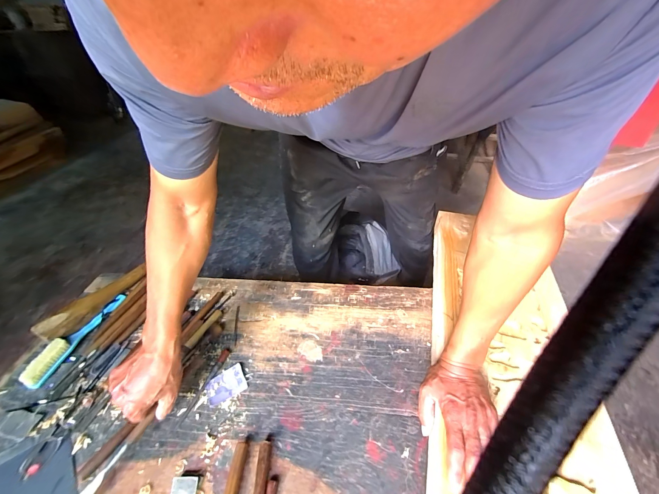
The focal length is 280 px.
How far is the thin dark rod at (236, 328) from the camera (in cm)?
63.6
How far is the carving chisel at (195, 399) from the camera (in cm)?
53.5
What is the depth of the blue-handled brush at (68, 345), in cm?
61.6
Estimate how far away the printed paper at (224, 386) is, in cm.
53.6
